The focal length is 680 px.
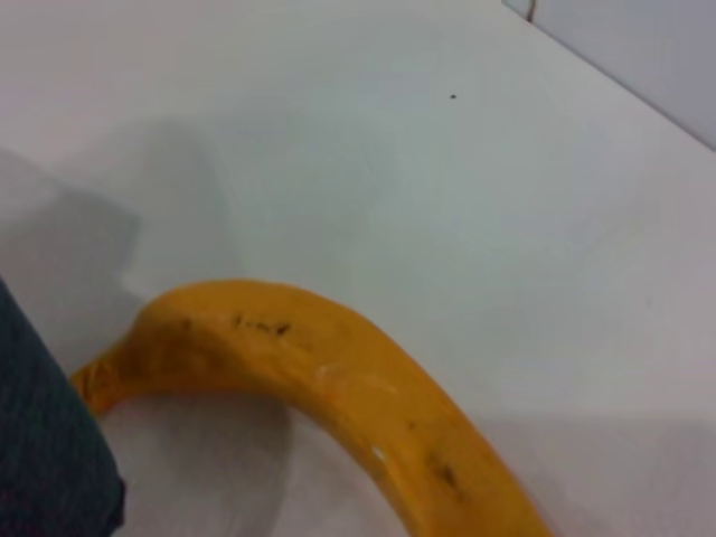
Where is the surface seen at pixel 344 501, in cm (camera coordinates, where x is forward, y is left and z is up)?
(20.9, 0.7, -7.1)

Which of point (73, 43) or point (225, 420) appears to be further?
point (73, 43)

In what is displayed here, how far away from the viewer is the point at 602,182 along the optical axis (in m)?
0.289

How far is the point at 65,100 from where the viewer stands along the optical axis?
0.295 metres

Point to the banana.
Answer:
(337, 380)

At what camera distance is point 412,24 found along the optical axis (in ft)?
1.115

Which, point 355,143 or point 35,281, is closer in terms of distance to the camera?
point 35,281

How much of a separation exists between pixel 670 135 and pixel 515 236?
0.096m

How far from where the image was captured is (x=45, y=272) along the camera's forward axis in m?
0.247

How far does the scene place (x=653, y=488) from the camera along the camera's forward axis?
0.219 m

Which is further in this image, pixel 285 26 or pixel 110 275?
pixel 285 26

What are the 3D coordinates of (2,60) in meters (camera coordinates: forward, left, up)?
(0.306, 0.162, 0.094)

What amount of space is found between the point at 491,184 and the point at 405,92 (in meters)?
0.064

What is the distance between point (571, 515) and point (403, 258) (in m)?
0.106

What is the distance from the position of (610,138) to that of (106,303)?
0.221m

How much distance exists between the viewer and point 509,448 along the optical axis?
0.222m

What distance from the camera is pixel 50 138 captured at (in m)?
0.282

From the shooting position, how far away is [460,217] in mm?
274
